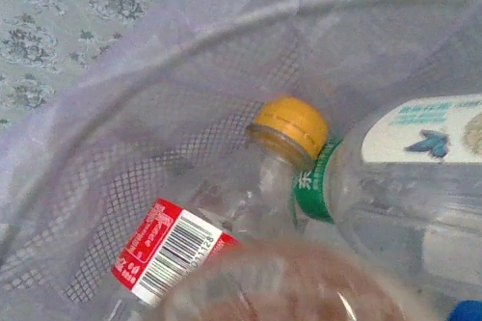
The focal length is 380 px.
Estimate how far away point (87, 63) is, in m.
0.44
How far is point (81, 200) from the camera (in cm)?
12.6
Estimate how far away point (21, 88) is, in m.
0.44
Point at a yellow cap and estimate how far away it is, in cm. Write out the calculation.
Pixel: (289, 117)
Endpoints: (263, 105), (325, 140)
Span in the image = √((325 − 263)² + (140 − 105)²) = 71 px
Physical span ≈ 3.0 cm
Distance = focal length × physical span ÷ span in the image = 380 × 3.0 ÷ 71 = 16.1 cm
